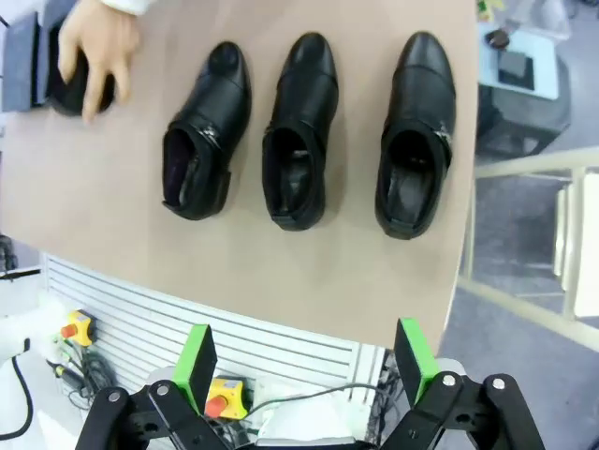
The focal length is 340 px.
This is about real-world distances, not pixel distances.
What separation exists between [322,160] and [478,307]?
1.120 m

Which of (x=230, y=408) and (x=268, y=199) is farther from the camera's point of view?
(x=230, y=408)

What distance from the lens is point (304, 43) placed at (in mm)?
418

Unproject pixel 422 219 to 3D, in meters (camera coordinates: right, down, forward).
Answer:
(0.133, -0.014, 0.352)

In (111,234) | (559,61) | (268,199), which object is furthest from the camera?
(559,61)

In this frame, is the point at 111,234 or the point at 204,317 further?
the point at 204,317

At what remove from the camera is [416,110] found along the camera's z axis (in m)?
0.342

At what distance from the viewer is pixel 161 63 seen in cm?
52.8

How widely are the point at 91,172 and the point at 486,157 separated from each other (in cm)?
125.4

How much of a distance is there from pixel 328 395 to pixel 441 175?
1.593ft

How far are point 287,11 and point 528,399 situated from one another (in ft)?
5.421

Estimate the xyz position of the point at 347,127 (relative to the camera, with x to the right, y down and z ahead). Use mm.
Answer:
(66, -142, 447)

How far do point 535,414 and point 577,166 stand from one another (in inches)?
48.85

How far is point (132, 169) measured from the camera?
0.564 m

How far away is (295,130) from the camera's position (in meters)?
0.364

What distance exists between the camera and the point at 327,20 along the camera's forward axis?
43.8 centimetres

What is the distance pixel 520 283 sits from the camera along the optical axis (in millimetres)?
1161

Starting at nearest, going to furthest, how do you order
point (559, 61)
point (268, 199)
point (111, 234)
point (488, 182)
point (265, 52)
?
point (268, 199), point (265, 52), point (111, 234), point (559, 61), point (488, 182)

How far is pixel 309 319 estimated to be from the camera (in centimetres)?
48.6

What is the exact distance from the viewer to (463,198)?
40.9 centimetres

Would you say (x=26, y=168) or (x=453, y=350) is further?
(x=453, y=350)

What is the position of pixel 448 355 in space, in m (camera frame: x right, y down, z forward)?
(0.615, 0.507, 1.243)

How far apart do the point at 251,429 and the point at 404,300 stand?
1.631ft
